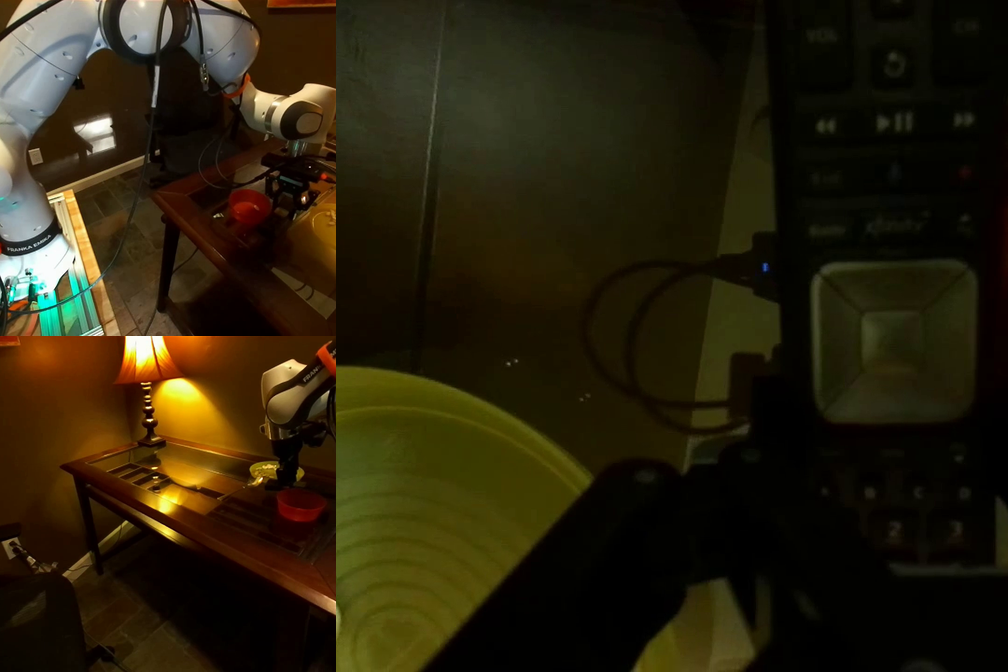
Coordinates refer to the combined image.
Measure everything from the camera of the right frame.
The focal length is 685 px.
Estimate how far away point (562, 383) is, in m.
0.294
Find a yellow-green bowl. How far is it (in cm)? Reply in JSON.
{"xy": [458, 466], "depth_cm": 20.0}
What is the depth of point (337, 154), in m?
0.292
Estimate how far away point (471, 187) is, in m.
0.289
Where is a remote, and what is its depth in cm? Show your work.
Position in the image: (894, 340)
Edges: (778, 281), (992, 281)
Span in pixels = 992 - 778 = 214 px
True span ~ 4.4 cm
Distance = focal length * true span / span in pixels = 685 * 4.4 / 214 = 14.1 cm
